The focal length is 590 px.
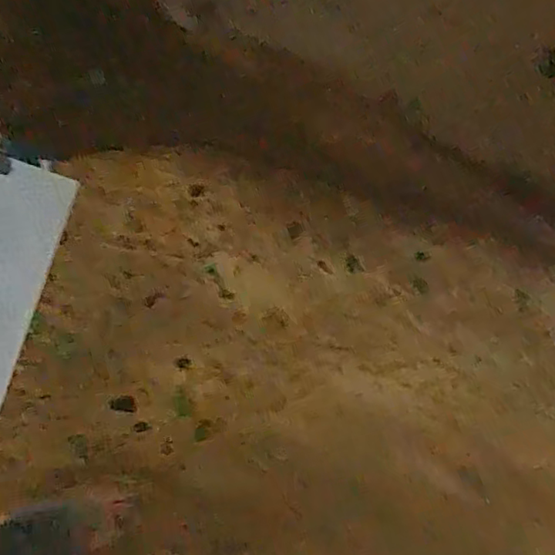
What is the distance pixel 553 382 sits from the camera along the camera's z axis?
1.25 metres

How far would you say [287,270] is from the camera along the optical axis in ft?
4.05

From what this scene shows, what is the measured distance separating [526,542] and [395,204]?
0.66 m

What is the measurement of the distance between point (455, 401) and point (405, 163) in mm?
474

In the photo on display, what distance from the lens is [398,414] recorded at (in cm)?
122.8

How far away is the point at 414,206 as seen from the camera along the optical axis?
4.168ft

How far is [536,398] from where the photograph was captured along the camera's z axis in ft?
4.11

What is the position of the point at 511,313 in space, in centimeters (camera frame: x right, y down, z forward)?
(46.8, 6.4, 128.5)

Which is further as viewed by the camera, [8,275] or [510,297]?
[510,297]

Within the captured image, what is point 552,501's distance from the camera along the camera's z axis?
1.20 metres

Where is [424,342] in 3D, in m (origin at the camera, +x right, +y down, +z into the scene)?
(0.285, 0.121, 1.241)

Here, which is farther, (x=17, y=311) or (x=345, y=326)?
(x=345, y=326)

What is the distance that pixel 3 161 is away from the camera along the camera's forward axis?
1.569 feet

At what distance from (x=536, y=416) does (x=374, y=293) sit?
0.37 meters

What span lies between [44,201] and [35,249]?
0.04 m

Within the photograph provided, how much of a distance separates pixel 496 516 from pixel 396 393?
0.27 metres

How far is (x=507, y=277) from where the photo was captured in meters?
1.30

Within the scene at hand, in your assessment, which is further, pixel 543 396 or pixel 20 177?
pixel 543 396

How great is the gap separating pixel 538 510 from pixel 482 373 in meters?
0.25

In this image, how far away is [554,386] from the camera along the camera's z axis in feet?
4.11

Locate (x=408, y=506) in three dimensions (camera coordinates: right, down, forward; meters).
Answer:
(0.240, 0.422, 1.220)
